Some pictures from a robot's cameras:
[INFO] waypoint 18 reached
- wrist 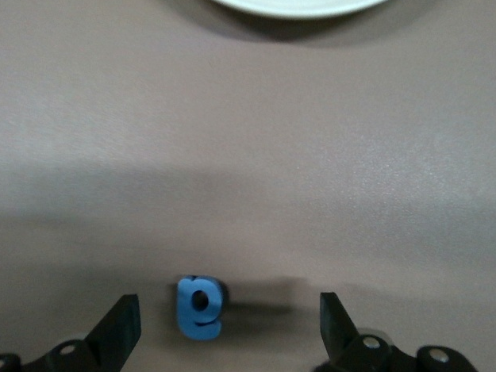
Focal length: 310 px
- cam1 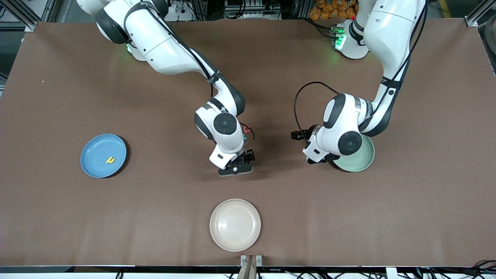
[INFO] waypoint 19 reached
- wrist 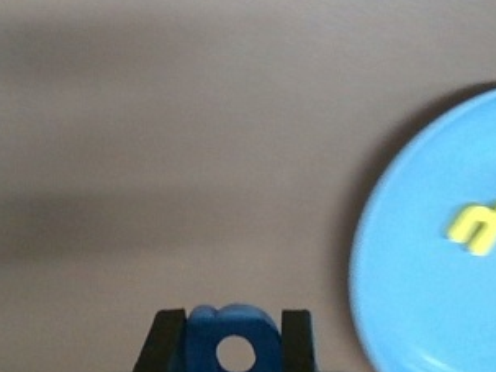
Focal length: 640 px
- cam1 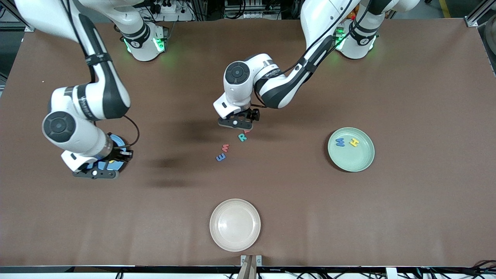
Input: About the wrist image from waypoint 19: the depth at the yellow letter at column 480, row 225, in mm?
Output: Its depth is about 337mm.
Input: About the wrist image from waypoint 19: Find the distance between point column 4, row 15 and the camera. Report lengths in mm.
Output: Maybe 296mm.
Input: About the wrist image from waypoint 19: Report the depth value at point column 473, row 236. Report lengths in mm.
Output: The camera is 336mm from point column 473, row 236.
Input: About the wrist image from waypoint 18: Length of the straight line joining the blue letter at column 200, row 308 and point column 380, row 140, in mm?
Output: It comes to 137mm.
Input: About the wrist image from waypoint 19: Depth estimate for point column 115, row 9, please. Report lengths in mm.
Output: The depth is 298mm.
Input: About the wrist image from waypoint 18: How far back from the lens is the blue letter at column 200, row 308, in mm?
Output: That's 170mm.
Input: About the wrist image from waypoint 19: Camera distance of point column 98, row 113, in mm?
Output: I'd say 312mm.
